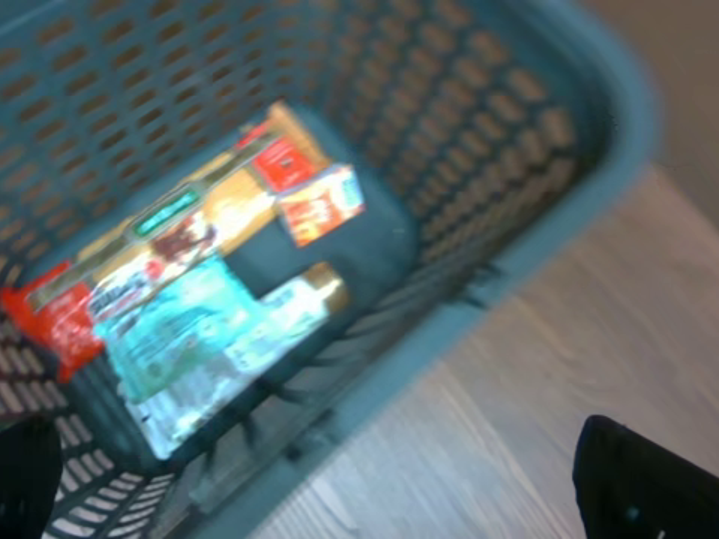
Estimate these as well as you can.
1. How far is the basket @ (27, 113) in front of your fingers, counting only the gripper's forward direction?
25.8cm forward.
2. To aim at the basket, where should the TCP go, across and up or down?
Translate 18.5cm to the left and 2.6cm up.
